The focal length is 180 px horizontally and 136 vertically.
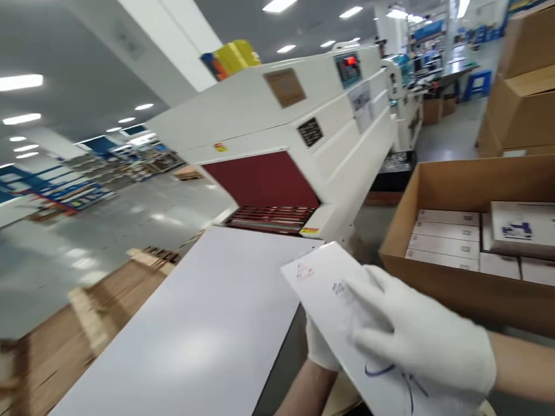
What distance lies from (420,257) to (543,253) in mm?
413

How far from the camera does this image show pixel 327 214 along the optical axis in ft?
2.168

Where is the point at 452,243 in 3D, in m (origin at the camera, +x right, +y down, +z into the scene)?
(0.778, 0.214, 0.629)

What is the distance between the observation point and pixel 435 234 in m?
0.699

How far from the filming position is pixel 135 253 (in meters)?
2.563

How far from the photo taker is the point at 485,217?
2.042 ft

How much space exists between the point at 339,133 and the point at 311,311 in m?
0.723

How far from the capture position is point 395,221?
490mm

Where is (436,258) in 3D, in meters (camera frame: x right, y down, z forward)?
(0.684, 0.299, 0.626)

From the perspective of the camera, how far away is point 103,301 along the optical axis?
2296mm

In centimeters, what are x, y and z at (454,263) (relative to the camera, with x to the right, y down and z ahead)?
(72.3, 31.0, 57.0)

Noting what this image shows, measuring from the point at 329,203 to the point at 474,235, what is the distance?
71.8 cm

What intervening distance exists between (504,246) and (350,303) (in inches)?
30.91

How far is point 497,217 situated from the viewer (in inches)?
20.29

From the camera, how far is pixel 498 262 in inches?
19.19

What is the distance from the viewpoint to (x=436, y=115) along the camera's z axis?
2.113m

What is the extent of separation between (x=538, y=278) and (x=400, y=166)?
1.223 meters
